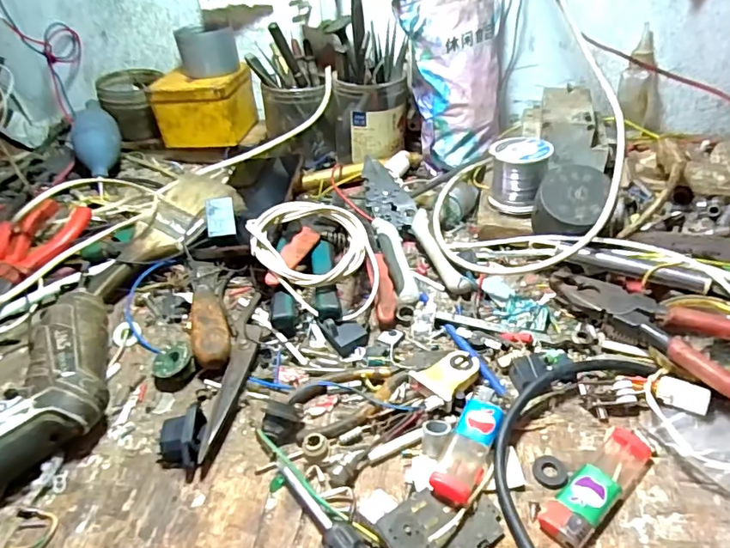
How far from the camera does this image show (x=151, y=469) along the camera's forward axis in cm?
32.2

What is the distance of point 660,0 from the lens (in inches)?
20.93

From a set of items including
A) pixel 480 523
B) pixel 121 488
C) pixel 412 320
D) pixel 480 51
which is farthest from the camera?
pixel 480 51

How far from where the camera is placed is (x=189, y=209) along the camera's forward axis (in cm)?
46.5

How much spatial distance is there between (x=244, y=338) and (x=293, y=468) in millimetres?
111

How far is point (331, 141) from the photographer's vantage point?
0.606 metres

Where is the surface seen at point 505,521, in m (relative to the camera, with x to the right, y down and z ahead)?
(0.077, 0.136, 0.282)

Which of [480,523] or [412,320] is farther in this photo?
[412,320]

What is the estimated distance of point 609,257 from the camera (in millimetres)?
399

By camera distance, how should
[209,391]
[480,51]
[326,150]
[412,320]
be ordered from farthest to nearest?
[326,150] > [480,51] > [412,320] > [209,391]

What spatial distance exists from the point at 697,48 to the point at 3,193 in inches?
31.09

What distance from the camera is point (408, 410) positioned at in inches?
12.92

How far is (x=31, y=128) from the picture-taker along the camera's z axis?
2.277 ft

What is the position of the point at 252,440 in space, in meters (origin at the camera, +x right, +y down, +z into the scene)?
(-0.072, 0.107, 0.334)

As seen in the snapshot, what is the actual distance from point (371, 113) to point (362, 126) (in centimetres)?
1.7

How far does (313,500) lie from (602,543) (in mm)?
157

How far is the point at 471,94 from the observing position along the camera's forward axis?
0.528m

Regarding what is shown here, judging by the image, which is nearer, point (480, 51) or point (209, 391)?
point (209, 391)

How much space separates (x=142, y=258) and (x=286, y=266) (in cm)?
13.3

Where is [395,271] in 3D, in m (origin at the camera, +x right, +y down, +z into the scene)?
(0.026, -0.002, 0.435)

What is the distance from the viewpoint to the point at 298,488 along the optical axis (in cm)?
29.7

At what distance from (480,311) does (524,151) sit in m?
0.154

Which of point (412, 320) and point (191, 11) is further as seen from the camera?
point (191, 11)
